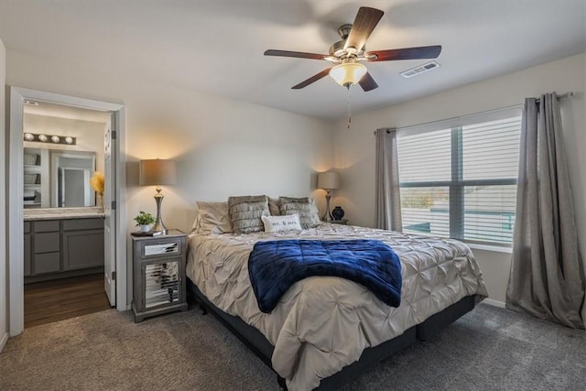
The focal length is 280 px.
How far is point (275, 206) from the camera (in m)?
3.663
